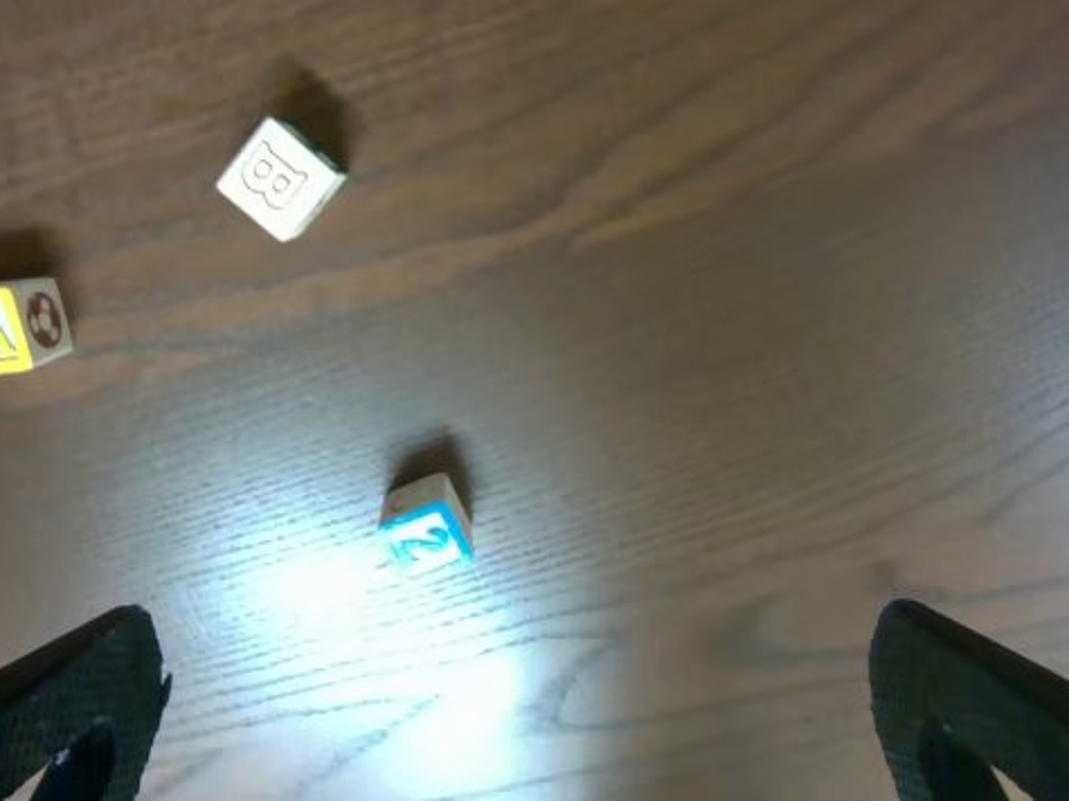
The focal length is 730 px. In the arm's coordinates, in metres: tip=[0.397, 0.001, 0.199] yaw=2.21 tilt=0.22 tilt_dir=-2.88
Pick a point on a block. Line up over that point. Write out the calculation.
Block: at (277, 181)
Going straight down, the gripper lands at: (466, 362)
Offset right in the image ≈ -0.064 m
Offset up in the image ≈ 0.069 m
Image right, in the arm's axes = (cos(yaw), sin(yaw)) = (cos(2.21), sin(2.21)) = (-0.597, 0.803)
Image up, in the arm's axes = (-sin(yaw), cos(yaw)) = (-0.803, -0.597)
Move = offset right * image right + offset up * image up = -0.064 * (-0.597, 0.803) + 0.069 * (-0.803, -0.597) = (-0.017, -0.093) m
Target = tip + move = (0.397, 0.001) + (-0.017, -0.093) = (0.380, -0.092) m
Distance to move = sqrt((-0.017)^2 + (-0.093)^2) = 0.095 m
Already lined up (within 0.02 m)? 0.095 >= 0.02, so no
